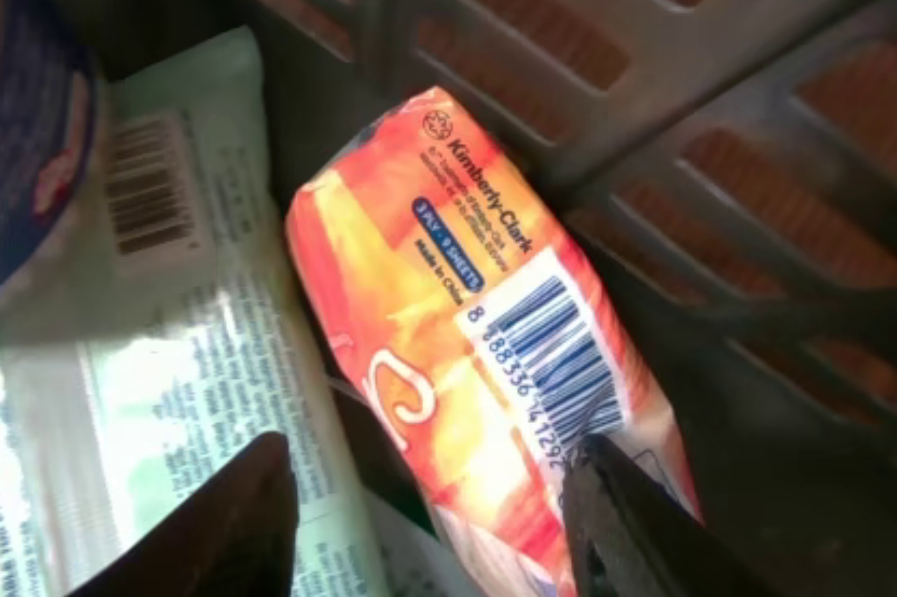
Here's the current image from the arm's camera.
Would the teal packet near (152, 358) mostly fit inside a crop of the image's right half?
no

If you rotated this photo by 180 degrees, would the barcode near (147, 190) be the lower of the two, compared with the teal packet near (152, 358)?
yes

